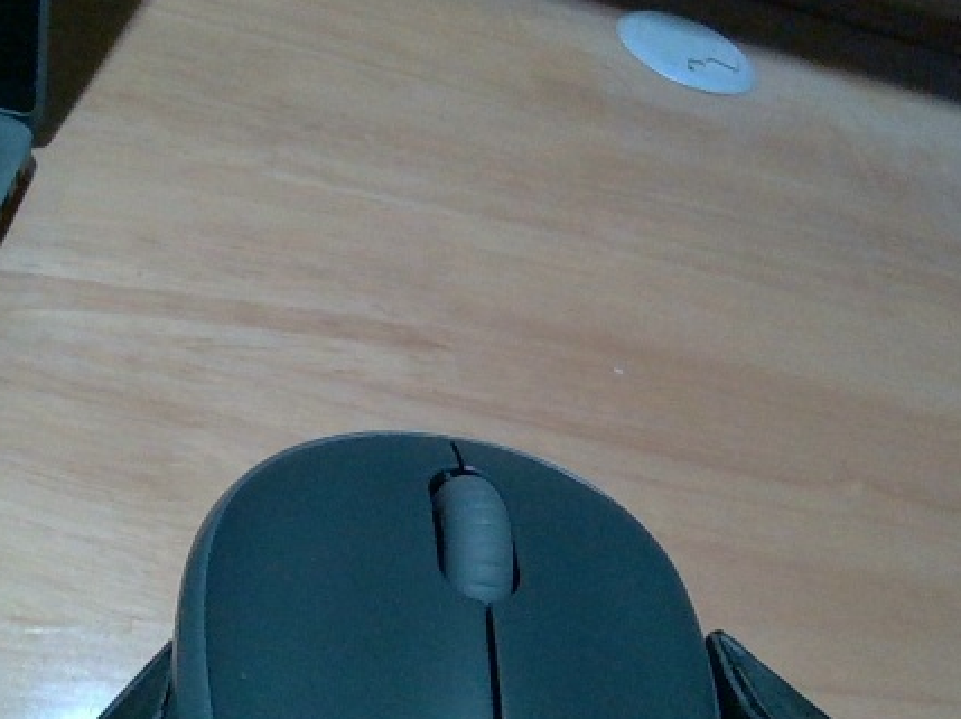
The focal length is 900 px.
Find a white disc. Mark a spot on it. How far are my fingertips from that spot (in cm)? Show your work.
Where the fingertips would meet: pixel (435, 674), depth ≈ 10.0 cm
White disc: pixel (684, 52), depth ≈ 41.1 cm
Forward = object depth - fingertip depth = 41.1 - 10.0 = 31.1 cm
Right of the fingertips ≈ 14.0 cm
Down from the fingertips ≈ -21.8 cm
Distance = √(forward² + right² + down²) = √(31.1² + 14.0² + (-21.8)²) = 40.5 cm
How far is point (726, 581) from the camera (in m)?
0.228
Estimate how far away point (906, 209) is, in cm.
37.1
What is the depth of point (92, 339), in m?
0.226
